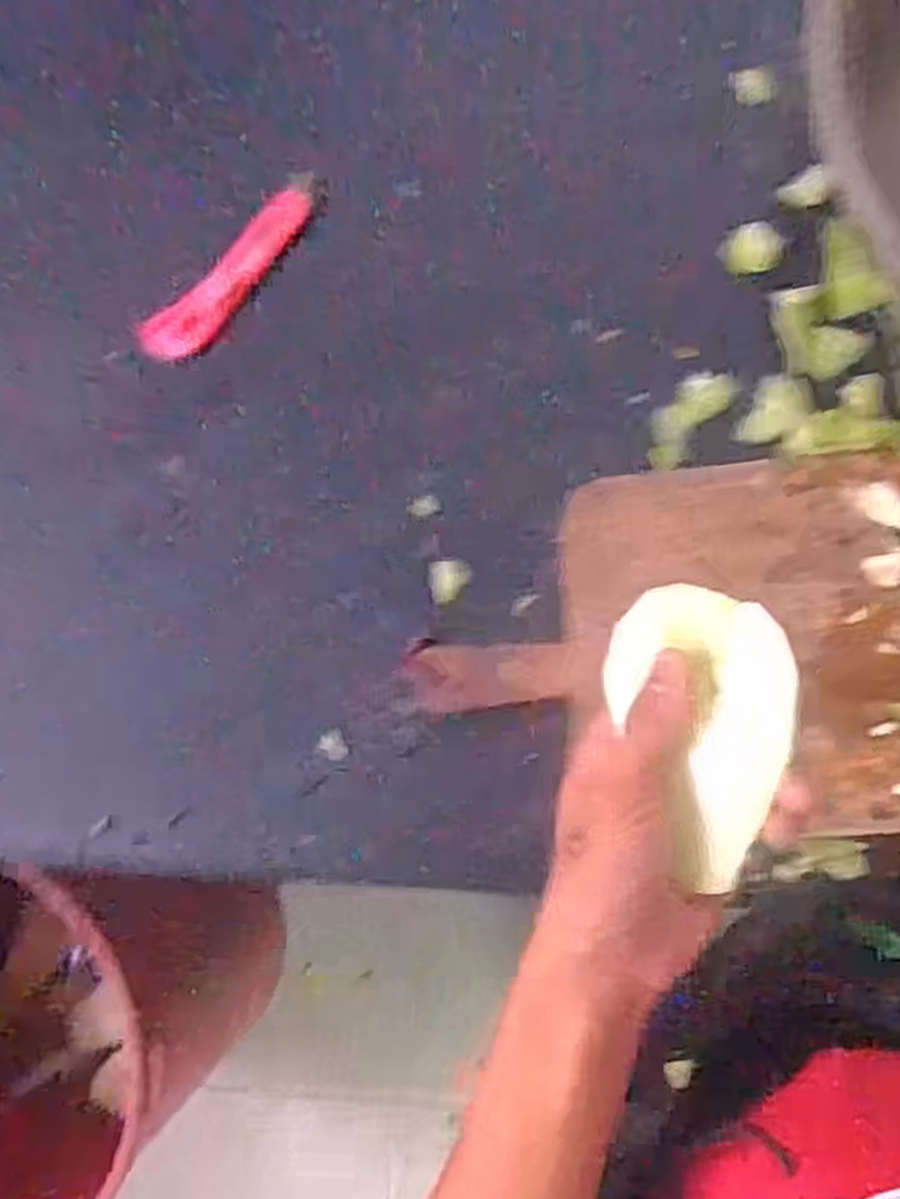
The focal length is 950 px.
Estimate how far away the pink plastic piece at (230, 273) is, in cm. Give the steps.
Endpoints: (148, 358), (317, 192)
Physical span ≈ 16.0 cm
Span in pixels = sqrt((317 - 148)^2 + (358 - 192)^2) = 237 px
Distance from the camera = focal length * physical span / span in pixels = 950 * 16.0 / 237 = 64.1 cm
